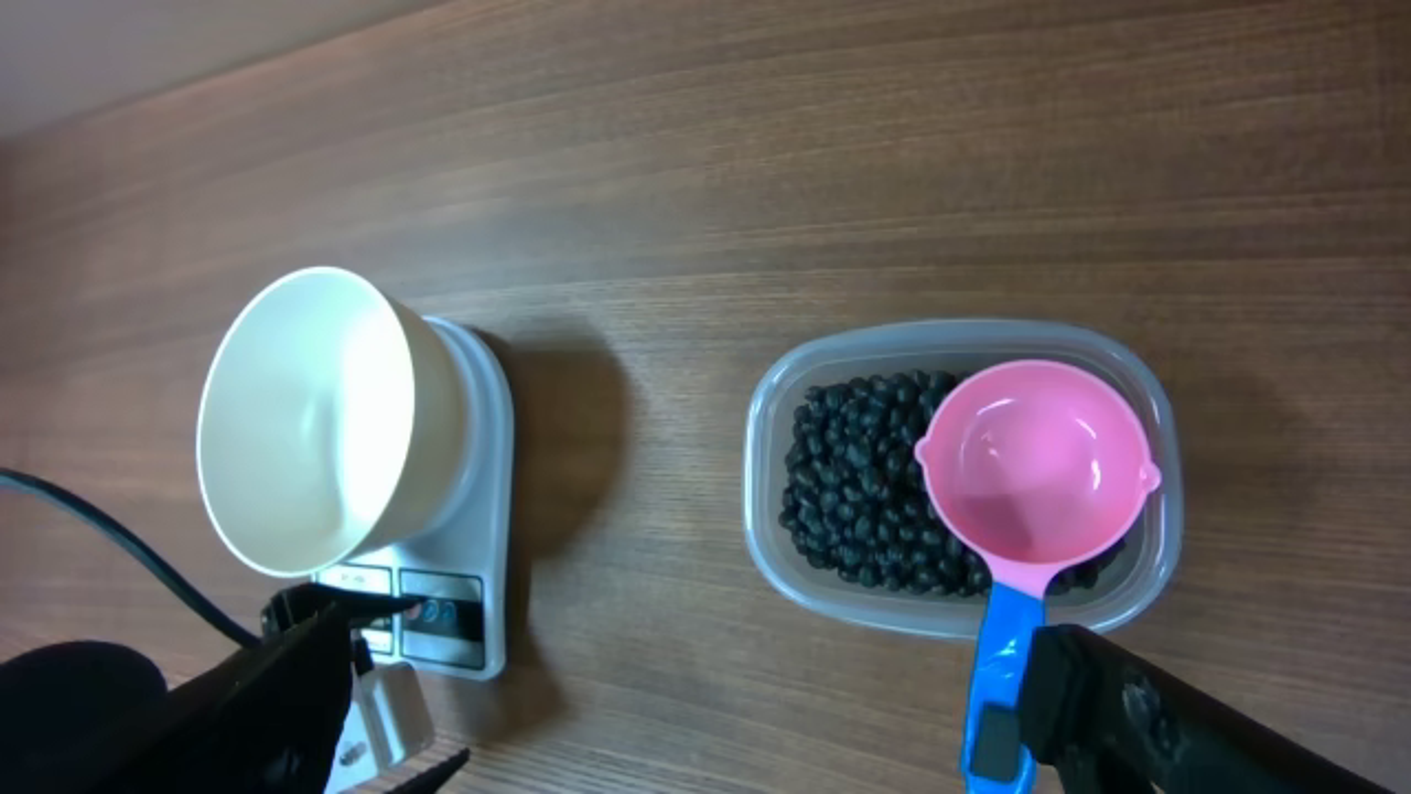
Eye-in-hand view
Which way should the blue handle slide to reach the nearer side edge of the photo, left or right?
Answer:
Right
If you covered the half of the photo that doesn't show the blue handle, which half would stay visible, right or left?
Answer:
Right
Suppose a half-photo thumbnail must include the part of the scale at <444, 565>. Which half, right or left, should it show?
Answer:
Left
